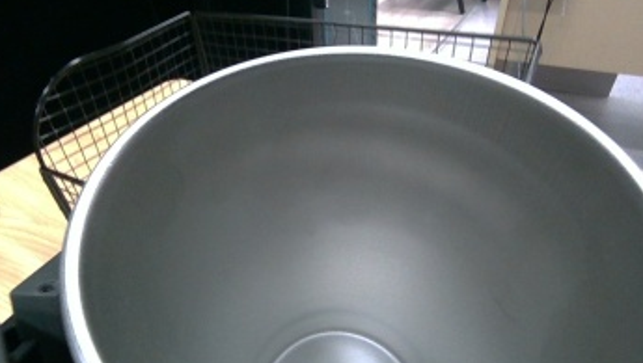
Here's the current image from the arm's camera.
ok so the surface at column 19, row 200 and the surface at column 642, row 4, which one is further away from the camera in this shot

The surface at column 642, row 4.

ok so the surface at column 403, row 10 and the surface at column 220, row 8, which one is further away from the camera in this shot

The surface at column 403, row 10.

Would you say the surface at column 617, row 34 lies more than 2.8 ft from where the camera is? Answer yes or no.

Yes.

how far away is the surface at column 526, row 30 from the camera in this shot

4.6 ft.

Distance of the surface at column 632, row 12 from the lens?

4.1 ft.

